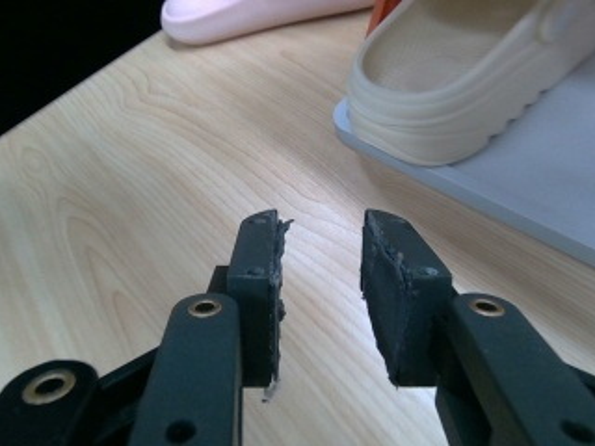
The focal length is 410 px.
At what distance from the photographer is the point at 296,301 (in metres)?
0.22

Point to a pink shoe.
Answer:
(250, 15)

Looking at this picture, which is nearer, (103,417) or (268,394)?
(103,417)

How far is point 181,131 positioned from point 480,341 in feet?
1.00

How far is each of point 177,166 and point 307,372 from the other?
18.4 cm

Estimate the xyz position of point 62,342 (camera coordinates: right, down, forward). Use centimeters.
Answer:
(-14.1, 7.2, 23.8)

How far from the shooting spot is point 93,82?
0.41 metres

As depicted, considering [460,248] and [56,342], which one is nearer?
[460,248]

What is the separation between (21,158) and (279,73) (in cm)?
24.7

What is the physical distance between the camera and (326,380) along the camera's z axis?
0.627 ft

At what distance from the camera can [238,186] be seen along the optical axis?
0.28 meters

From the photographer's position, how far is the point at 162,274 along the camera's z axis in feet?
0.82

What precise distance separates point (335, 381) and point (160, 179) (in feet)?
0.64

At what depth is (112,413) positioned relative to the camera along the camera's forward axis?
0.06 meters

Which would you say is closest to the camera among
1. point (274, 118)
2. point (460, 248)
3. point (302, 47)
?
point (460, 248)

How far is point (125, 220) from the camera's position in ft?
0.93

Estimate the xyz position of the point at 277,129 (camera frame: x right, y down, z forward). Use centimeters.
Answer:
(-1.5, -7.0, 29.9)

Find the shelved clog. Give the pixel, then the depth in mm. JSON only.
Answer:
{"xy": [471, 75], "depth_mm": 193}

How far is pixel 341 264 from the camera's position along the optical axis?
224 millimetres
